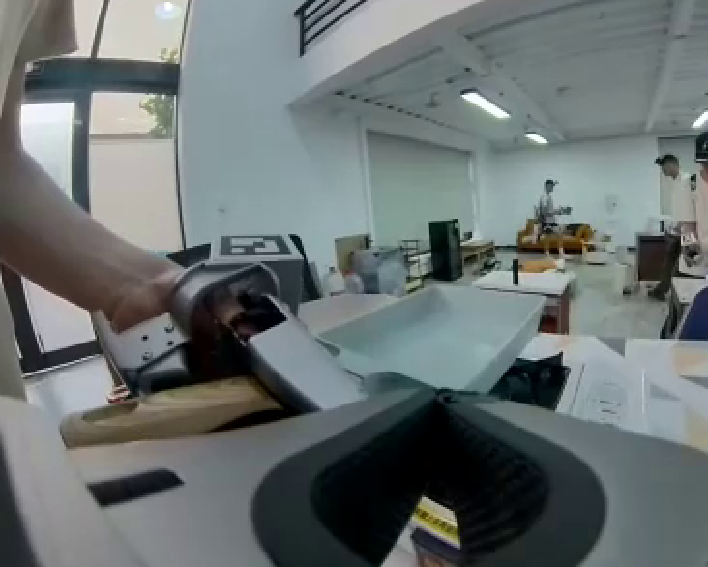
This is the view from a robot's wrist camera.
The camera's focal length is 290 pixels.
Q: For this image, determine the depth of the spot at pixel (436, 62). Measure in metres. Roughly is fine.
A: 2.57 metres.
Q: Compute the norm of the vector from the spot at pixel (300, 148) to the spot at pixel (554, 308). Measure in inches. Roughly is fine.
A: 127 inches.
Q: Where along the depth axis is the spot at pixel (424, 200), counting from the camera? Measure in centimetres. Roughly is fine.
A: 495 centimetres.
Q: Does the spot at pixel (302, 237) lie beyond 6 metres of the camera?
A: No.
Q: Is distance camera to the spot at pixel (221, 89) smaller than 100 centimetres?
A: No.
